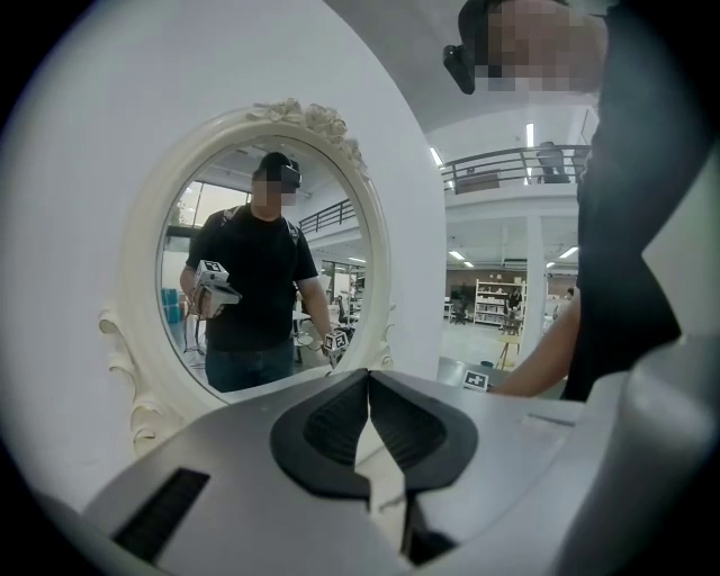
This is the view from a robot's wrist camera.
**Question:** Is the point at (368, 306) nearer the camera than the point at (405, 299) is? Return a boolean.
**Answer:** true

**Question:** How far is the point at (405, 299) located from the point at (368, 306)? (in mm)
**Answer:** 169 mm

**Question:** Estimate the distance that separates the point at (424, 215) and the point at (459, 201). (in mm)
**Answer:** 2430 mm

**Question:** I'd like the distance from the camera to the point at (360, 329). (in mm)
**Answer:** 479 mm

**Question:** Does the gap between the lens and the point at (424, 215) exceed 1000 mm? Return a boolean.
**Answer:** false

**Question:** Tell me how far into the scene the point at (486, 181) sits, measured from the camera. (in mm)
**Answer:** 2230 mm

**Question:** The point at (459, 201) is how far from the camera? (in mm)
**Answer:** 2458 mm

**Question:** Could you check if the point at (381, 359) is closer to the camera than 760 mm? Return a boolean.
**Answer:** true

